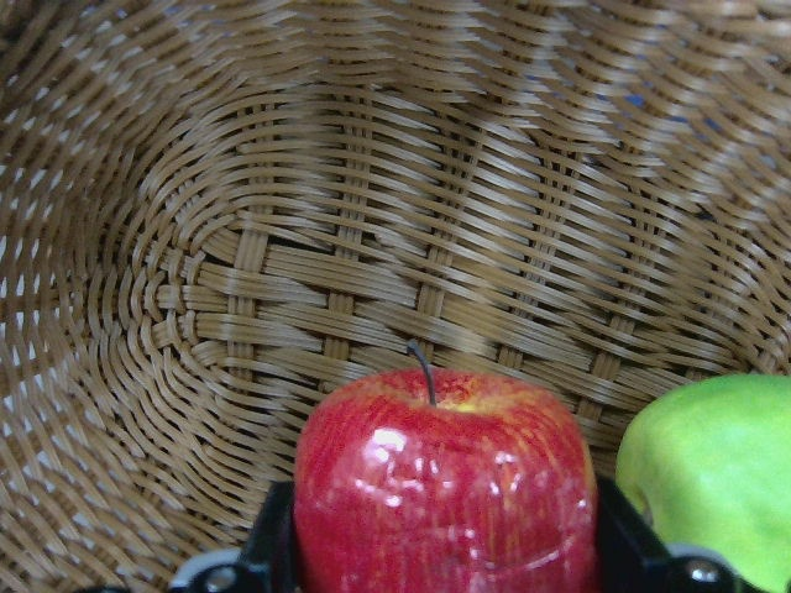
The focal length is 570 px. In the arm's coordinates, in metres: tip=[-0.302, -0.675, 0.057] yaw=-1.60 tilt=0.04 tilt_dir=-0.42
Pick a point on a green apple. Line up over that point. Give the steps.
Green apple: at (710, 470)
Where the gripper would land: (441, 507)
Offset right in the image ~ 0.070 m
Offset up in the image ~ 0.012 m
Image right, in the arm's axes = (cos(yaw), sin(yaw)) = (cos(-1.60), sin(-1.60)) = (-0.029, -1.000)
Image up, in the arm's axes = (-sin(yaw), cos(yaw)) = (1.000, -0.029)
Move = offset right * image right + offset up * image up = 0.070 * (-0.029, -1.000) + 0.012 * (1.000, -0.029) = (0.010, -0.070) m
Target = tip + move = (-0.302, -0.675) + (0.010, -0.070) = (-0.292, -0.745) m
Distance to move = sqrt(0.010**2 + (-0.070)**2) = 0.071 m
Lined up before the move (within 0.02 m)? 0.071 >= 0.02, so no
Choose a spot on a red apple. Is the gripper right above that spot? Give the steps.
Red apple: at (445, 488)
Where the gripper would land: (441, 507)
Offset right in the image ~ -0.003 m
Offset up in the image ~ 0.022 m
Image right, in the arm's axes = (cos(yaw), sin(yaw)) = (cos(-1.60), sin(-1.60)) = (-0.029, -1.000)
Image up, in the arm's axes = (-sin(yaw), cos(yaw)) = (1.000, -0.029)
Move = offset right * image right + offset up * image up = -0.003 * (-0.029, -1.000) + 0.022 * (1.000, -0.029) = (0.022, 0.002) m
Target = tip + move = (-0.302, -0.675) + (0.022, 0.002) = (-0.280, -0.673) m
Distance to move = sqrt(0.022**2 + 0.002**2) = 0.022 m
Lined up (within 0.02 m)? 0.022 >= 0.02, so no
